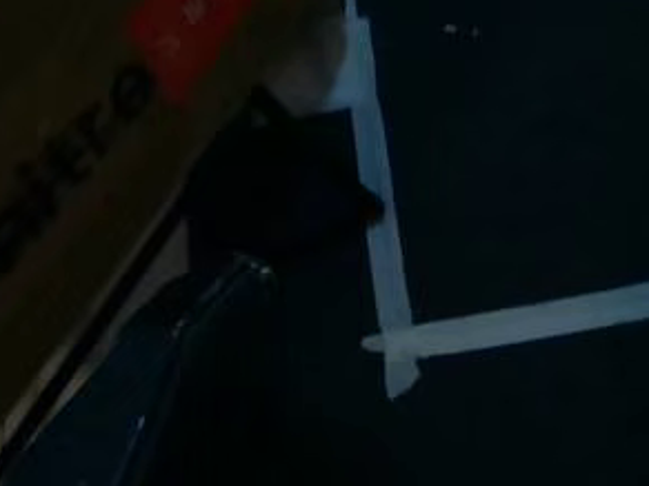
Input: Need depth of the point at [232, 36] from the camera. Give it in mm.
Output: 511mm
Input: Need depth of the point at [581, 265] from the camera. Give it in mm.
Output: 847mm
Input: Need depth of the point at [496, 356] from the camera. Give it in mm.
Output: 828mm
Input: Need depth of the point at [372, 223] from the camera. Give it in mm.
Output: 933mm
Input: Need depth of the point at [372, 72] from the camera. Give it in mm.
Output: 1025mm
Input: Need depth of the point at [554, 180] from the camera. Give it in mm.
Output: 899mm
